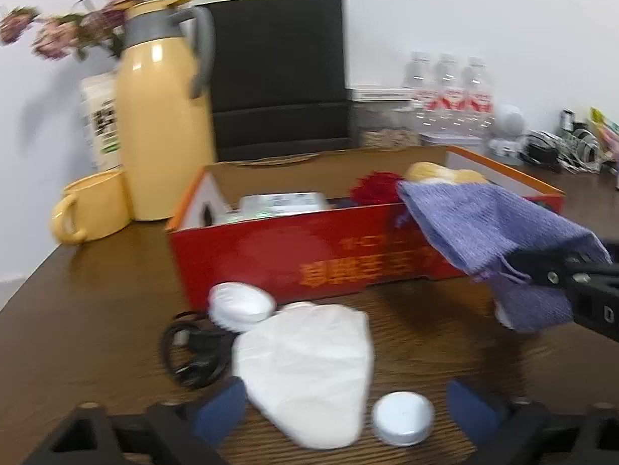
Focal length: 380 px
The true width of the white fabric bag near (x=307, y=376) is 7.8 cm.
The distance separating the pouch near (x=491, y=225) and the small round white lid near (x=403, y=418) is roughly 11.7 cm.
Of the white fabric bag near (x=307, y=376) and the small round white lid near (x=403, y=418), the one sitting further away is the white fabric bag.
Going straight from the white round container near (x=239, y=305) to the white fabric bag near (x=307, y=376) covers 6.8 cm.
